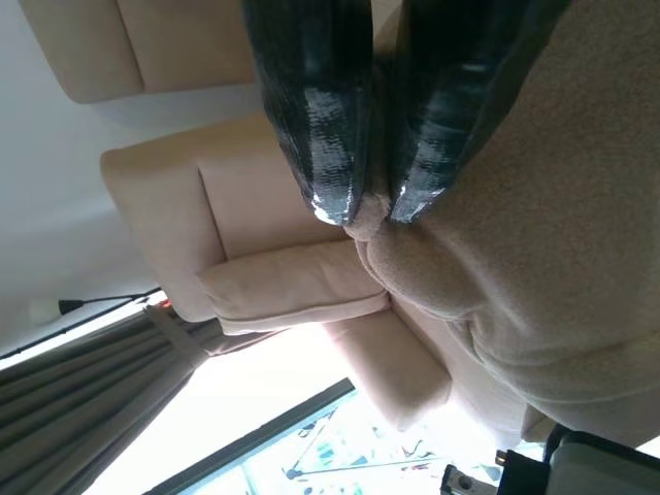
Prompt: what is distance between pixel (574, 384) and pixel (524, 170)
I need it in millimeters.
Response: 85 millimeters

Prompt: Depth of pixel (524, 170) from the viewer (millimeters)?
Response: 99 millimeters

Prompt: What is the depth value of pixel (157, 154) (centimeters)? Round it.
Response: 91 centimeters

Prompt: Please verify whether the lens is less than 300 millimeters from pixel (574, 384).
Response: Yes

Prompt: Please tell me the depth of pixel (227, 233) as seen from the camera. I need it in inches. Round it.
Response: 41 inches

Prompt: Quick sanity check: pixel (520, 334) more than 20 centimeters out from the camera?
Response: No

